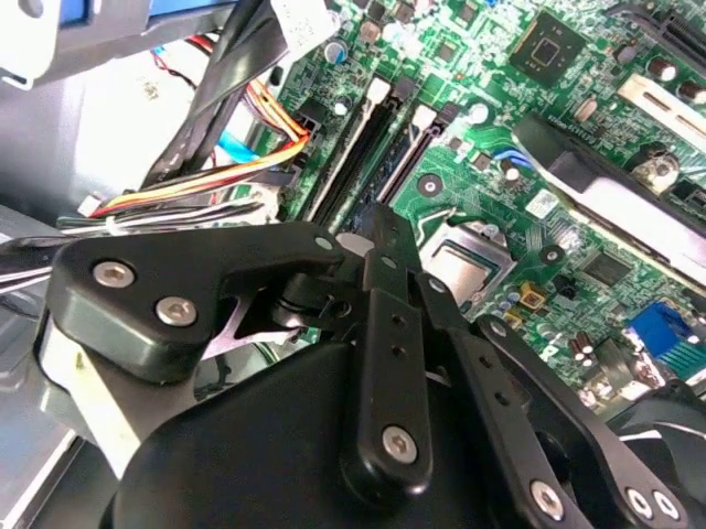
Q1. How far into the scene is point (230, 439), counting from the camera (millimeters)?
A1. 61 millimeters

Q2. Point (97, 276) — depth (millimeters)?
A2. 73 millimeters

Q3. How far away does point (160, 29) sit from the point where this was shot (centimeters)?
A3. 9.4 centimeters

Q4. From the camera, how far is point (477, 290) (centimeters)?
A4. 23.4 centimeters

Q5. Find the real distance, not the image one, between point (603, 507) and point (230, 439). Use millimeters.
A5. 71 millimeters

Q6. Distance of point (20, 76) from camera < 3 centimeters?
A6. no

